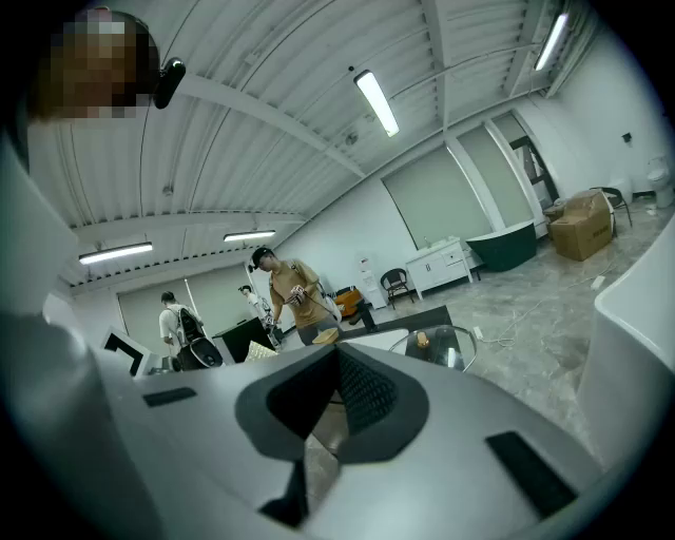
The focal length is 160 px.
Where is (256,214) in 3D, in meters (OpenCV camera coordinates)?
(-1.688, -1.080, 3.023)

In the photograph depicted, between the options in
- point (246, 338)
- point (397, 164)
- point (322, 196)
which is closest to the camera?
point (246, 338)

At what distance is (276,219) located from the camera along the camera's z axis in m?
3.418

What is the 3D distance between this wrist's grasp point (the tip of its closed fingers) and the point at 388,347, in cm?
62.0

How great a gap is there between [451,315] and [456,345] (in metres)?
1.801

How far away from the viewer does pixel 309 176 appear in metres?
2.728

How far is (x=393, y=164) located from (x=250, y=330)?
3.854 metres

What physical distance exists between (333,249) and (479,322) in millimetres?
3425

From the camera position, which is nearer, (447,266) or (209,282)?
(447,266)

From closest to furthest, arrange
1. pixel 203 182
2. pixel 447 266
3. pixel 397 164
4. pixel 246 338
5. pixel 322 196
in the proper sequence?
pixel 246 338 < pixel 203 182 < pixel 447 266 < pixel 397 164 < pixel 322 196

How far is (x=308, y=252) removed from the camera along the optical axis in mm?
4588

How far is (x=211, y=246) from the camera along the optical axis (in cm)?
340.7

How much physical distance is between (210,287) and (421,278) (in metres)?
5.265

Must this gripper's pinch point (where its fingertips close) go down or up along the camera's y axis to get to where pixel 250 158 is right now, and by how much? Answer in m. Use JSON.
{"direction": "up", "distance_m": 1.466}

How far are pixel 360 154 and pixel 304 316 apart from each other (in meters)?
2.946

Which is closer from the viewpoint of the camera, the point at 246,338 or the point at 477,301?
the point at 246,338

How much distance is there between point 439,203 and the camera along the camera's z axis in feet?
9.126

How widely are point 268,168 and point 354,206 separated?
2.170m

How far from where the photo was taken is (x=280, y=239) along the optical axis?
495.9 cm

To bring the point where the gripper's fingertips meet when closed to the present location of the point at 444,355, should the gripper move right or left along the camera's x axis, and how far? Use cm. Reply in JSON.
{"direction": "right", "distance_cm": 32.7}

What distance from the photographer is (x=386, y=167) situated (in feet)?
10.203

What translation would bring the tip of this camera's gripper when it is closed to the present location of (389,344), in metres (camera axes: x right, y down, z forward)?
(0.231, 0.285, 0.524)

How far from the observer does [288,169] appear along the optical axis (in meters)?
2.276

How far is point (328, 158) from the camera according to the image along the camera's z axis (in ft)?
7.950

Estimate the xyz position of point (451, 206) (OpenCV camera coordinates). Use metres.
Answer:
(2.273, -1.202, 2.667)

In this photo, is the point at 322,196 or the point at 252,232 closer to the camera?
the point at 252,232

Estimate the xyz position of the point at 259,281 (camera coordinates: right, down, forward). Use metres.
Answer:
(-2.497, 0.470, 4.794)
